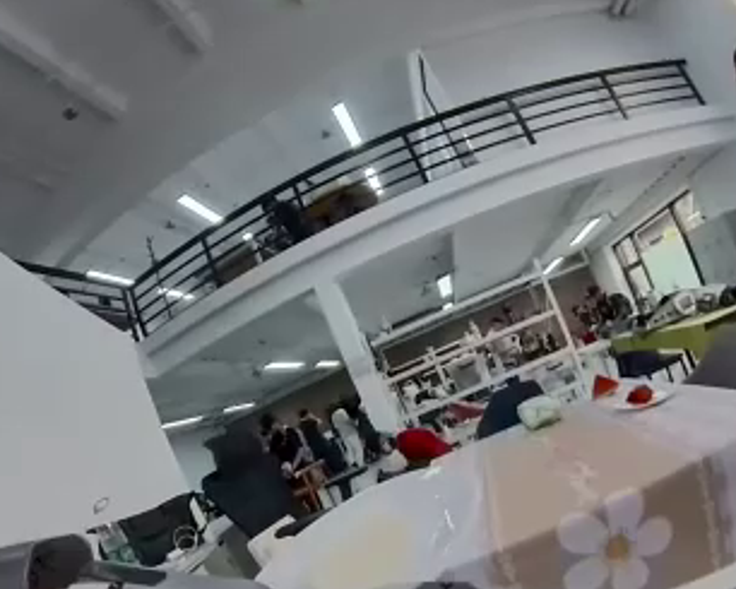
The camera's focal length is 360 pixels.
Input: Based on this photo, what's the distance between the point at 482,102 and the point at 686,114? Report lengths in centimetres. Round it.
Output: ~239 centimetres
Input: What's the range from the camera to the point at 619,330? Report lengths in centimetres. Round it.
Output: ~232 centimetres
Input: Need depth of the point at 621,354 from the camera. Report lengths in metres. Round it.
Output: ~2.27 metres
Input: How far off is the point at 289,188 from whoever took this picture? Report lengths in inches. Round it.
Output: ~167 inches
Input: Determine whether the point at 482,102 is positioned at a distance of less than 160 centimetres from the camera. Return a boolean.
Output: false
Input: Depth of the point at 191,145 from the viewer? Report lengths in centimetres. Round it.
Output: ~438 centimetres
